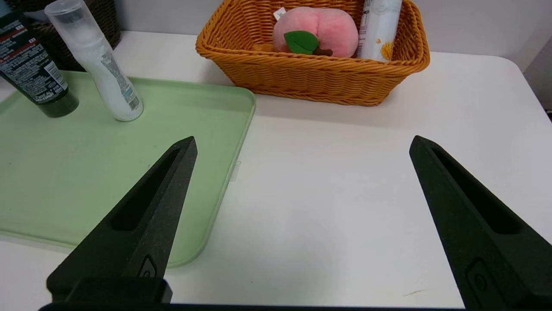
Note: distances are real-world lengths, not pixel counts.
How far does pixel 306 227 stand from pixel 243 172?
101mm

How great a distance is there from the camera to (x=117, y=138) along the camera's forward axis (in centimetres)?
37.5

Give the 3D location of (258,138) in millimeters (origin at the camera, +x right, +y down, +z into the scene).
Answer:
(-25, -28, 372)

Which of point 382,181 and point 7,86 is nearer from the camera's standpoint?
point 382,181

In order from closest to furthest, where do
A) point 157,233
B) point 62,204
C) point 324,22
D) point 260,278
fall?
point 157,233, point 260,278, point 62,204, point 324,22

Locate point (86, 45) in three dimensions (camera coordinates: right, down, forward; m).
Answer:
(-0.212, -0.125, 0.306)

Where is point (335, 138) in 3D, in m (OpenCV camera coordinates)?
(0.076, -0.027, 0.369)

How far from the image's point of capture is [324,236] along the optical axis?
0.282 meters

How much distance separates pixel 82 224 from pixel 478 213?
34.3 cm

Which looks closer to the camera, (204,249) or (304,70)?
(204,249)

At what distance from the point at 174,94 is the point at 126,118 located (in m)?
0.080

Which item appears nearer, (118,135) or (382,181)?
(382,181)

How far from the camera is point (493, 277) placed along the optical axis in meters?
0.072

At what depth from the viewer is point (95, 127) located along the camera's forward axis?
38.8cm

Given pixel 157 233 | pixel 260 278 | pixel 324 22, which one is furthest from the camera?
pixel 324 22

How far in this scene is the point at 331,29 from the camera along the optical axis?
0.369m

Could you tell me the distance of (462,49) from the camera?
484mm

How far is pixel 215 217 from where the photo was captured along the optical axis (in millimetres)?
297

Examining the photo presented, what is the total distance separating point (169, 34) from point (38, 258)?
1.477ft

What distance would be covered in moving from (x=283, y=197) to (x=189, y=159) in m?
0.205

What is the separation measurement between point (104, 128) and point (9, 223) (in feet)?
0.490

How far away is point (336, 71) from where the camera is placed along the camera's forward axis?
1.105 feet

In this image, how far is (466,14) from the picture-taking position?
17.34 inches
